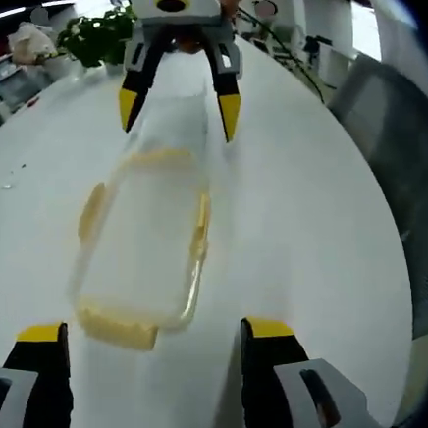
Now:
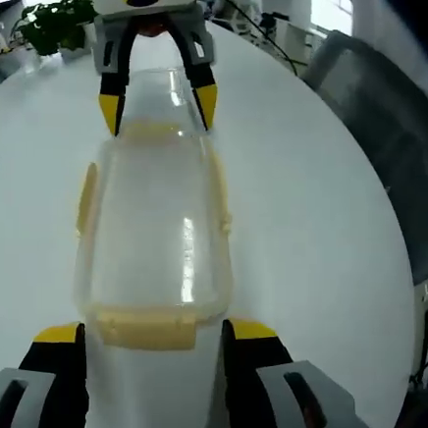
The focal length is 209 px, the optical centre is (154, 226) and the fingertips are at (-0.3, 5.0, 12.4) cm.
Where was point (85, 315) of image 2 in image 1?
[75, 311]
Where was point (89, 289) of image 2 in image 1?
[79, 289]
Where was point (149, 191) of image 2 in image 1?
[150, 211]
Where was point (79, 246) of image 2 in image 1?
[79, 251]
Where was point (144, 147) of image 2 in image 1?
[154, 171]
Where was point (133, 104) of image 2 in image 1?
[156, 125]
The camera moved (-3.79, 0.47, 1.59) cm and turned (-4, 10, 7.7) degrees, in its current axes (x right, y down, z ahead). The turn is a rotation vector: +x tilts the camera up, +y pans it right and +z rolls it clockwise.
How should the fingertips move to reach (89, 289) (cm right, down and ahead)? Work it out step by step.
Same point in image 1: (79, 289)
Lens distortion: small
Without the rotation = (79, 289) rotated by (4, -10, -7.7) degrees = (46, 290)
Shift in x = 46 − 89 = -43 px
Pixels from centre = 46 − 154 = -108 px
Depth = (focal length × move right − pixels from centre × move ahead) ÷ shift = (209 × (-3.79) − (-108) × 1.59) ÷ (-43) = (-792.11 − (-171.72)) ÷ (-43) = -620.39 ÷ (-43) = 14.4 cm
Right of the camera ≈ -4.8 cm
Down from the camera ≈ 4.6 cm
From the fingertips = (right, down, depth) − fingertips = (-4.8, 4.6, 14.4) − (-0.3, 5.0, 12.4) = (-4.5, -0.4, 2.0) cm
Is that point where the fingertips would close? no
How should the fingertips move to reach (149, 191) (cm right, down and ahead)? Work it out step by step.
Same point in image 1: (150, 211)
Lens distortion: small
Without the rotation = (150, 211) rotated by (4, -10, -7.7) degrees = (110, 199)
Shift in x = 110 − 149 = -39 px
Pixels from centre = 110 − 154 = -44 px
Depth = (focal length × move right − pixels from centre × move ahead) ÷ shift = (209 × (-3.79) − (-44) × 1.59) ÷ (-39) = (-792.11 − (-69.96)) ÷ (-39) = -722.15 ÷ (-39) = 18.5 cm
Right of the camera = (x − centre x) × depth ÷ focal length = (149 − 154) × 18.5 ÷ 209 = -0.4 cm
Down from the camera = (y − centre y) × depth ÷ focal length = (191 − 226) × 18.5 ÷ 209 = -3.1 cm
From the fingertips = (right, down, depth) − fingertips = (-0.4, -3.1, 18.5) − (-0.3, 5.0, 12.4) = (-0.1, -8.1, 6.1) cm
Is that point where the fingertips would close? no
